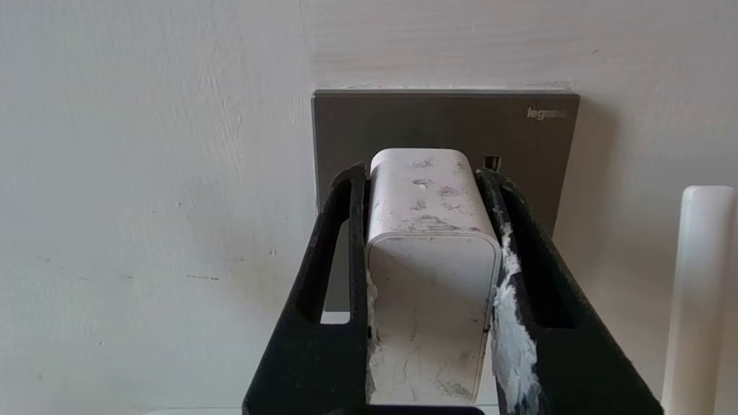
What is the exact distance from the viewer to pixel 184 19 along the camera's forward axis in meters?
0.147

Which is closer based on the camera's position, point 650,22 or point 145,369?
point 650,22

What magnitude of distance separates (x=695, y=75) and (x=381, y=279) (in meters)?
0.128

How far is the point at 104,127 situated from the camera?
163 mm

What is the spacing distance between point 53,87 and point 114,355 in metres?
0.117

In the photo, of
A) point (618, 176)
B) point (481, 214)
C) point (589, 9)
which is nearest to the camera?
point (481, 214)

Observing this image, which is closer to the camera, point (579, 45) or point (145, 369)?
point (579, 45)

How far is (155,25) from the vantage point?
0.148 m

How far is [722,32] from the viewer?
0.143 metres

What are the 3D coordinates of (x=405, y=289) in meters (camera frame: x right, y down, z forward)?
(0.008, 0.018, 0.102)

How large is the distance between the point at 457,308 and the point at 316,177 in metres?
0.077

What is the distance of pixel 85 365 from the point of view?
0.694 feet

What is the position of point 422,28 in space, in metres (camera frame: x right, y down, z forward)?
(0.017, -0.055, 0.145)

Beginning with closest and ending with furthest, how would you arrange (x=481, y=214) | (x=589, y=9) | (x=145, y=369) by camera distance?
(x=481, y=214) < (x=589, y=9) < (x=145, y=369)

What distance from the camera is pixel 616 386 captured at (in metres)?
0.067

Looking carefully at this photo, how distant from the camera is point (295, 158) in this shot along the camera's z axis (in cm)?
16.5

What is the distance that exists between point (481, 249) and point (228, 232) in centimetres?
11.3

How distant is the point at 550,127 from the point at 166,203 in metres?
0.138

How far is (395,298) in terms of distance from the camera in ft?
0.339

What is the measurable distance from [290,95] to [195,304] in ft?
0.320

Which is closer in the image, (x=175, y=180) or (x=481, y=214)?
(x=481, y=214)

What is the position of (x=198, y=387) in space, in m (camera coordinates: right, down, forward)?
(-0.077, 0.082, 0.217)

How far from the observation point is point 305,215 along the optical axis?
17.5 centimetres
